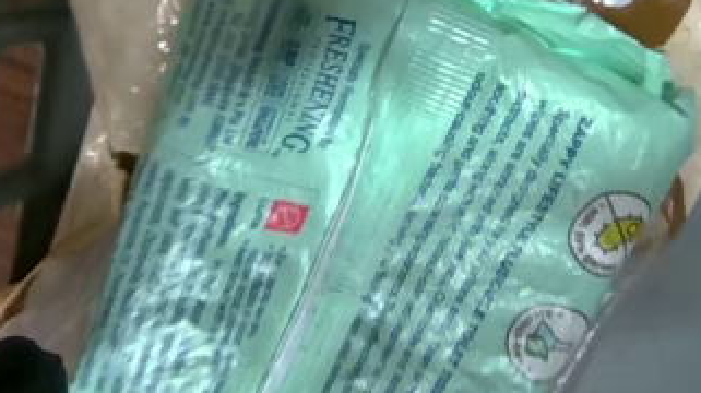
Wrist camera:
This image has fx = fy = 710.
Along the viewing direction, how far away is the spot at x=396, y=350?
(a) 2.7cm
(b) 10.9cm
(c) 21.7cm
(d) 5.5cm

(b) 10.9cm

Estimate the real-world distance between the spot at x=260, y=221 and the spot at x=300, y=77.
(a) 4.2cm
(b) 1.2cm
(c) 0.6cm
(d) 2.2cm

(d) 2.2cm

Estimate, in the real 3D scene, the distance from the spot at x=291, y=147 to the spot at x=14, y=254.
(a) 4.3cm
(b) 9.4cm

(b) 9.4cm

From where the camera sits, does the spot at x=260, y=221 lie nearer than the spot at x=699, y=278?
(a) Yes
(b) No

(a) Yes

Which one is farther, camera-wise: the spot at x=14, y=254 or the spot at x=291, y=147?
(a) the spot at x=14, y=254
(b) the spot at x=291, y=147

(a) the spot at x=14, y=254

